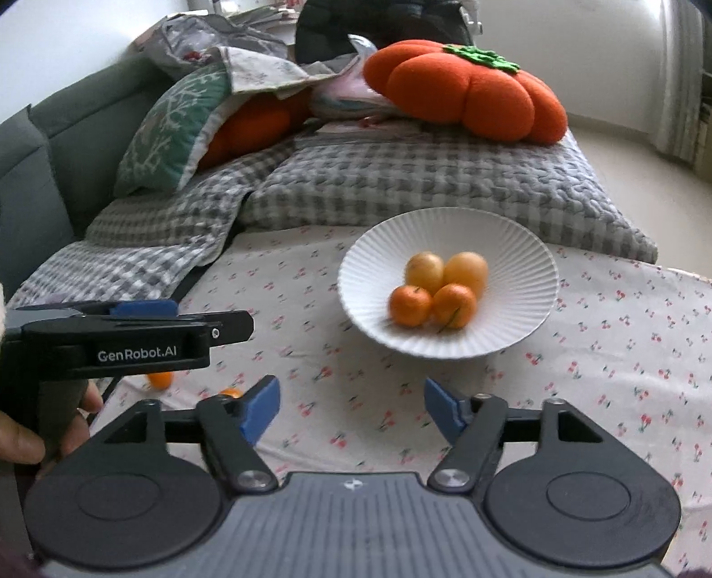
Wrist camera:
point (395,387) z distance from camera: 27.6 cm
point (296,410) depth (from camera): 27.7 cm
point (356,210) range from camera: 44.8 cm
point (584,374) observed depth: 24.5 cm
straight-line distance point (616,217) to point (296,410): 44.3 cm
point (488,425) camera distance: 7.5 cm
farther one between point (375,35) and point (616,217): Point (375,35)
